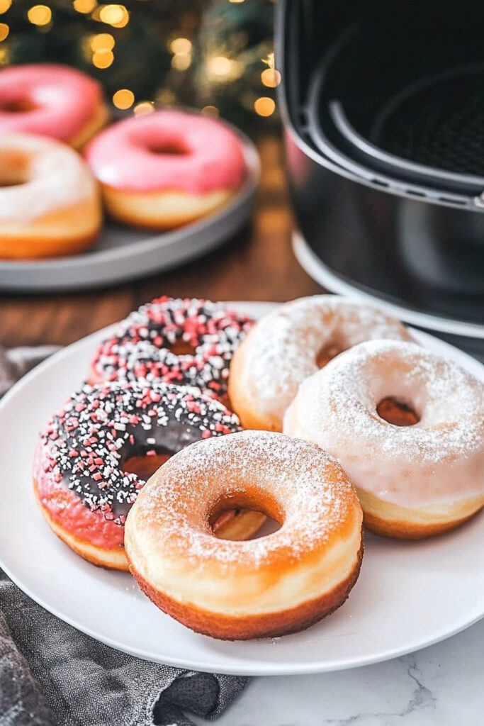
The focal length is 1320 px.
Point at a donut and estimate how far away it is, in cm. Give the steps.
Pixel: (259, 564)
Edge pixels: (125, 546), (361, 525)
Size in the image = √((361 − 125)² + (546 − 525)²) = 237 px
True size ≈ 8.7 cm
Depth = focal length × true size / size in the image = 1320 × 8.7 / 237 = 48.5 cm
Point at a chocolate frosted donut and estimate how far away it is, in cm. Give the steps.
Pixel: (116, 456)
Edge pixels: (49, 522), (194, 389)
Size in the image = √((194 − 49)² + (522 − 389)²) = 197 px
True size ≈ 8.1 cm
Depth = focal length × true size / size in the image = 1320 × 8.1 / 197 = 54.3 cm
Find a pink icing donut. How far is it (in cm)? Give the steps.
Pixel: (166, 167)
Edge pixels: (93, 173), (244, 161)
Size in the image = √((244 − 93)² + (173 − 161)²) = 151 px
True size ≈ 9.1 cm
Depth = focal length × true size / size in the image = 1320 × 9.1 / 151 = 79.5 cm
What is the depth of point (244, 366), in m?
0.580
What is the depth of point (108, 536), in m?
0.515
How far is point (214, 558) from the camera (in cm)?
47.6
